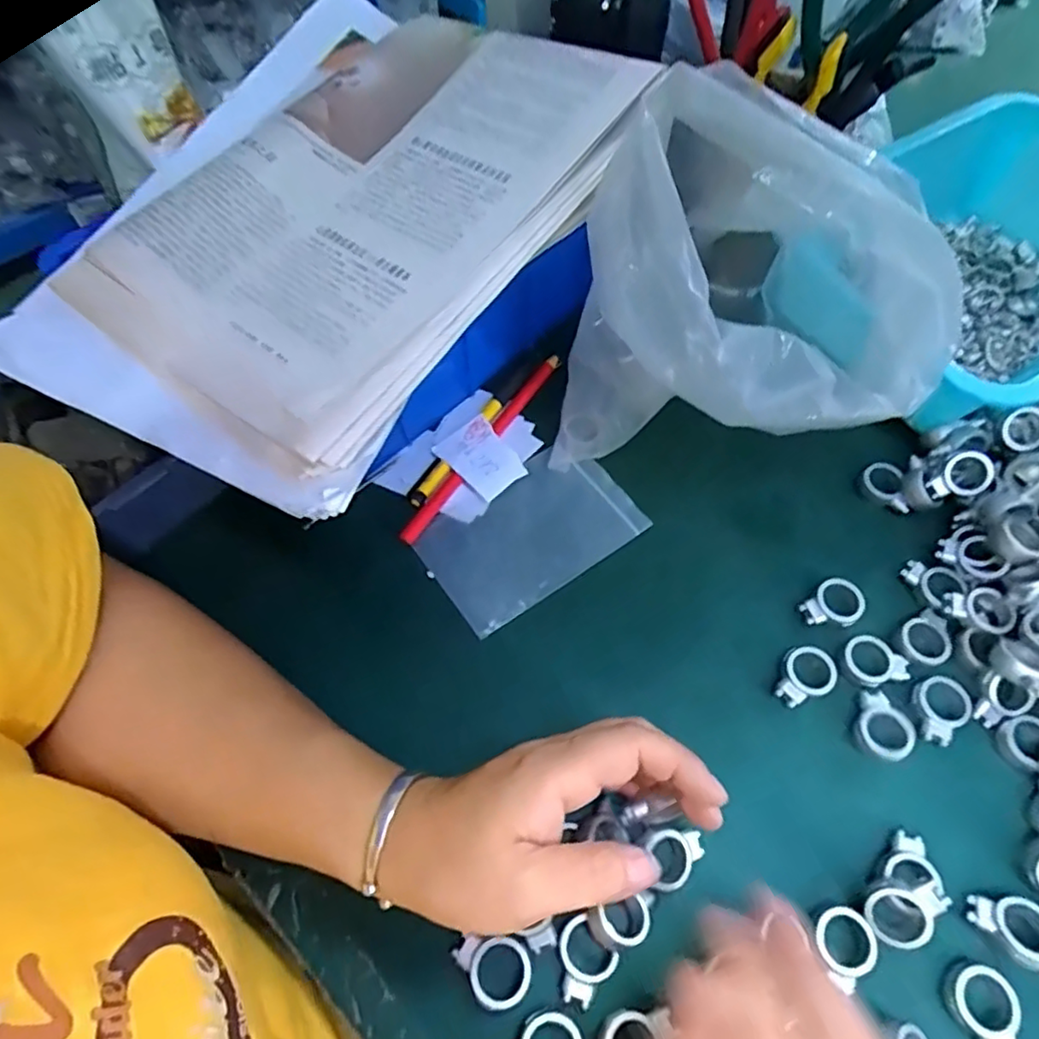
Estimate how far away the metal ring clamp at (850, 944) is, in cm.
26.9
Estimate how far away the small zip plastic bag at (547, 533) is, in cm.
36.9
